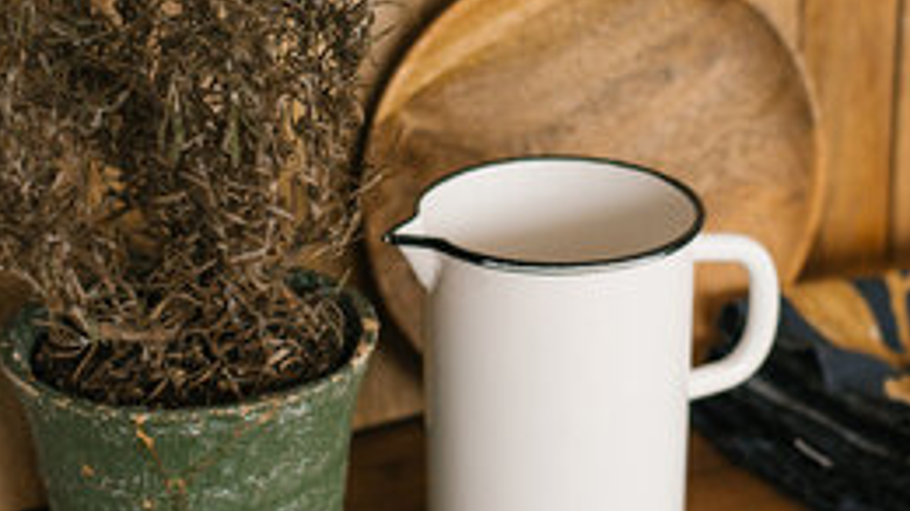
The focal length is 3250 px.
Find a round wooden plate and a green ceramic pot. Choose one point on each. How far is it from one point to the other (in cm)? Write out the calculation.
Round wooden plate: at (603, 103), depth ≈ 163.2 cm
Green ceramic pot: at (197, 505), depth ≈ 139.8 cm
Gap across the image ≈ 25.8 cm
Depth gap = 163.2 - 139.8 = 23.4 cm
Distance = sqrt(gap across the image^2 + depth gap^2) = sqrt(25.8^2 + 23.4^2) = 34.8 cm
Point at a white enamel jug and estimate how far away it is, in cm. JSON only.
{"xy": [565, 376], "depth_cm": 142.7}
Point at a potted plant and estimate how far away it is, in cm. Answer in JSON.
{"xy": [169, 243], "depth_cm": 140.2}
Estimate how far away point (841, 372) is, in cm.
158.7
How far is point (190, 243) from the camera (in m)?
1.389
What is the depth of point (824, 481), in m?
1.561
